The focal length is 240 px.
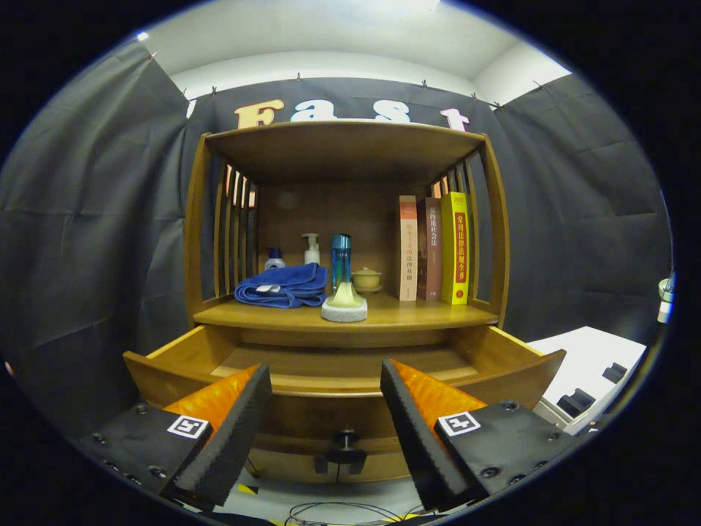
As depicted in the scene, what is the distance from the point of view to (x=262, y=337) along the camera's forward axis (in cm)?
52.5

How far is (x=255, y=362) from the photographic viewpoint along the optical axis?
420 millimetres

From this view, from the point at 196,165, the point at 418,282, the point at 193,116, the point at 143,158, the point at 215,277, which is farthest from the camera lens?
the point at 193,116

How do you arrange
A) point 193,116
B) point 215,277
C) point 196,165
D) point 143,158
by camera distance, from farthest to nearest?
point 193,116, point 143,158, point 215,277, point 196,165

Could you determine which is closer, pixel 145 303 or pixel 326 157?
pixel 326 157

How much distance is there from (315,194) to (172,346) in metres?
0.641

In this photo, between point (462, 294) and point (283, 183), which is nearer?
point (462, 294)

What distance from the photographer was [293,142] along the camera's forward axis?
45.2 cm

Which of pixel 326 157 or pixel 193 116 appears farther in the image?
pixel 193 116

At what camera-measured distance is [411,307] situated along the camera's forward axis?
1.592 ft

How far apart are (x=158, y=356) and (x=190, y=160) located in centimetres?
129.6

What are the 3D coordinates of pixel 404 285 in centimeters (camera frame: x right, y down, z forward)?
(13.0, 6.0, 56.5)

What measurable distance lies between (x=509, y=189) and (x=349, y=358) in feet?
4.306

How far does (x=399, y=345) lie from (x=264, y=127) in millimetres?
633

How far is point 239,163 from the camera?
521mm

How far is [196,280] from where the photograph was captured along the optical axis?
37.7cm

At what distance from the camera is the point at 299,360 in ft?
1.499

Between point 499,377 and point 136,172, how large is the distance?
1.368m

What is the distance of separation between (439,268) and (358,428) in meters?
0.467

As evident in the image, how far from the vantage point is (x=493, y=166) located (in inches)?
15.16

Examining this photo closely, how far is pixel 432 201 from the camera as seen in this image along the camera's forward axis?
1.869 ft

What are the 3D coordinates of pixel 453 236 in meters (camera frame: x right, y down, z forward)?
(0.235, -0.071, 0.508)

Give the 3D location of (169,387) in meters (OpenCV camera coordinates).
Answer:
(-0.199, 0.160, 0.173)
